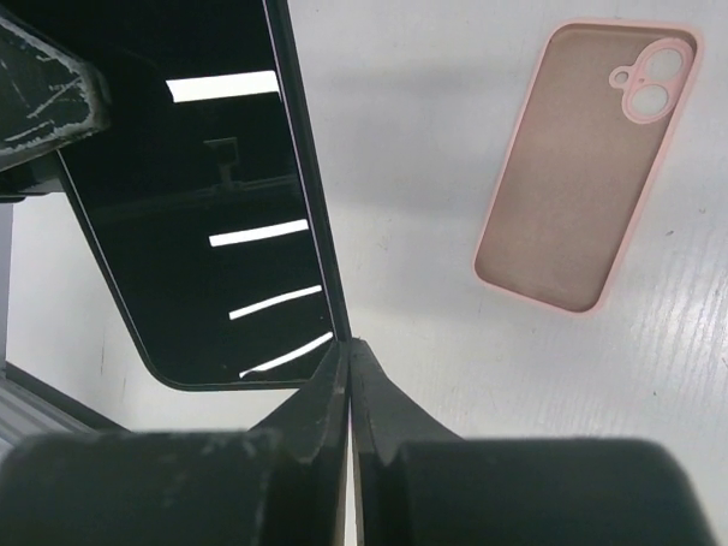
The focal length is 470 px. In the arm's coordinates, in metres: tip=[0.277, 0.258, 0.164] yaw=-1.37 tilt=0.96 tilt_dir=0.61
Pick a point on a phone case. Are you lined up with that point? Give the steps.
Phone case: pixel (610, 84)
Spot straight below the gripper: (480, 315)
Gap right in the image ~ 0.070 m
Gap up in the image ~ 0.124 m
Image right, in the arm's axes = (cos(yaw), sin(yaw)) = (cos(-1.37), sin(-1.37)) = (0.199, -0.980)
Image up, in the arm's axes = (-sin(yaw), cos(yaw)) = (0.980, 0.199)
Move = gap right * image right + gap up * image up = 0.070 * (0.199, -0.980) + 0.124 * (0.980, 0.199) = (0.135, -0.044) m
Goal = tip + move = (0.277, 0.258) + (0.135, -0.044) = (0.412, 0.214) m
Distance to move = sqrt(0.135**2 + (-0.044)**2) = 0.142 m
Lined up (within 0.02 m)? 0.142 >= 0.02, so no
